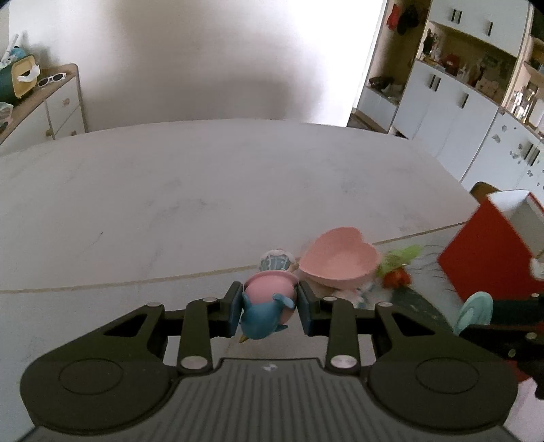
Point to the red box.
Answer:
(489,251)

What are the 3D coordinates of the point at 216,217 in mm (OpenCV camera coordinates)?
(-55, -9, 258)

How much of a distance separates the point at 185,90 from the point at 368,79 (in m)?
2.396

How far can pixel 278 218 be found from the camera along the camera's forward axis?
0.271 metres

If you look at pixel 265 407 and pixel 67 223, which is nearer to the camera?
pixel 265 407

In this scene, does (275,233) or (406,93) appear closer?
(275,233)

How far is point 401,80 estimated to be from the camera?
2.132m

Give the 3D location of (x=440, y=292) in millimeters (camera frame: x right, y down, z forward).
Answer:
(191, 74, 233)

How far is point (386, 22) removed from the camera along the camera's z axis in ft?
6.082

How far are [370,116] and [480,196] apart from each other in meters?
2.468

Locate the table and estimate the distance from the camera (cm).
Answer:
[169, 203], 26.2 cm

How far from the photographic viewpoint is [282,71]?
36.76 inches

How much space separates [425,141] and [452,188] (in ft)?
6.340

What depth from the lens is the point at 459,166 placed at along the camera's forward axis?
5.215 ft

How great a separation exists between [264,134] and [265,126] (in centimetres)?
3.1

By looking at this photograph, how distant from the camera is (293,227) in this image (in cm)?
26.5

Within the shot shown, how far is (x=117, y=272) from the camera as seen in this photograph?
0.194 metres

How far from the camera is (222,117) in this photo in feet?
3.341

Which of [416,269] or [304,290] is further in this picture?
[416,269]
